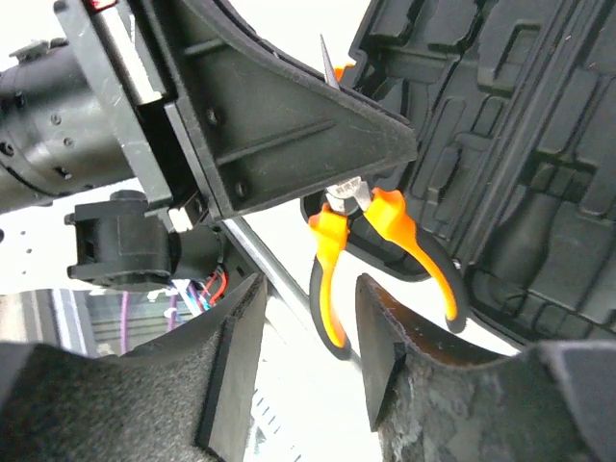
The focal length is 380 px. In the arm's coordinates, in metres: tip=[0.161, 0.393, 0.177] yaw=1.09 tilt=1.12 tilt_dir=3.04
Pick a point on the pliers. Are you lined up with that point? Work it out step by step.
Pliers: pixel (383, 207)
Spot straight below the gripper: (445, 281)
Error right in the picture ≈ 0.018 m, ignoring height (the point only appears left of the landing spot because of the viewpoint)
Error up in the picture ≈ 0.032 m
Picture right, in the arm's axes = (cos(yaw), sin(yaw)) = (cos(1.09), sin(1.09)) = (0.462, 0.887)
Picture up, in the arm's axes = (-sin(yaw), cos(yaw)) = (-0.887, 0.462)
Move = error right * picture right + error up * picture up = 0.018 * (0.462, 0.887) + 0.032 * (-0.887, 0.462) = (-0.020, 0.031) m
New position = tip + move = (0.161, 0.393) + (-0.020, 0.031) = (0.141, 0.424) m
Length of the move = sqrt((-0.020)^2 + 0.031^2) = 0.037 m
Lined up (within 0.02 m)? 0.037 >= 0.02, so no
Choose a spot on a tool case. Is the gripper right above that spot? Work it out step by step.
Tool case: pixel (501, 84)
Spot straight below the gripper: (445, 281)
Error right in the picture ≈ 0.049 m
Error up in the picture ≈ 0.131 m
Picture right, in the arm's axes = (cos(yaw), sin(yaw)) = (cos(1.09), sin(1.09)) = (0.462, 0.887)
Picture up, in the arm's axes = (-sin(yaw), cos(yaw)) = (-0.887, 0.462)
Move = error right * picture right + error up * picture up = 0.049 * (0.462, 0.887) + 0.131 * (-0.887, 0.462) = (-0.094, 0.104) m
New position = tip + move = (0.161, 0.393) + (-0.094, 0.104) = (0.067, 0.497) m
Length of the move = sqrt((-0.094)^2 + 0.104^2) = 0.140 m
Lined up (within 0.02 m)? 0.140 >= 0.02, so no
